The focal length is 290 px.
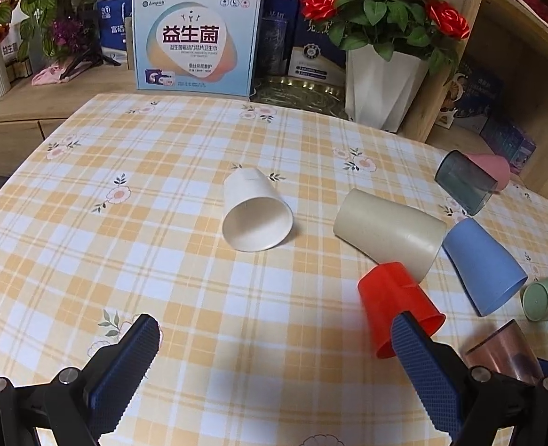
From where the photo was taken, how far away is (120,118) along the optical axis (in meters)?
0.431

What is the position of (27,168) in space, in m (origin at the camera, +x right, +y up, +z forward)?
(-0.379, 0.087, 0.320)

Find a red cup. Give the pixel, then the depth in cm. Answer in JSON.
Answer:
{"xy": [393, 305], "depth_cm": 20.6}

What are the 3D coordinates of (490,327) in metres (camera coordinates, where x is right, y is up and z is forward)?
(0.257, -0.121, 0.255)

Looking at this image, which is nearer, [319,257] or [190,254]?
[190,254]

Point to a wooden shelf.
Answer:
(535, 36)

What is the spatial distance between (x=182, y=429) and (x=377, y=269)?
0.204 metres

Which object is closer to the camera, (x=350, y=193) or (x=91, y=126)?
(x=350, y=193)

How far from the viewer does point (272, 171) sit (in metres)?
0.375

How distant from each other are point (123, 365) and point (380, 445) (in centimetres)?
21.1

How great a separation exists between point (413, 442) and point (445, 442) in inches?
1.47

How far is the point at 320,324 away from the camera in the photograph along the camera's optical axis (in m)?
0.242

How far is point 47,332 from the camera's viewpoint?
187 millimetres

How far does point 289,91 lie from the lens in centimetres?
64.4

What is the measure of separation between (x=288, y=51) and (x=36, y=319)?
753 millimetres

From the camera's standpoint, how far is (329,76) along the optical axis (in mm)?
701

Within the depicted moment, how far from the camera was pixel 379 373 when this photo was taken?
0.214 m

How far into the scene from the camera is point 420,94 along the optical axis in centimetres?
49.4

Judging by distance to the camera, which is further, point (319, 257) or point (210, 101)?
point (210, 101)
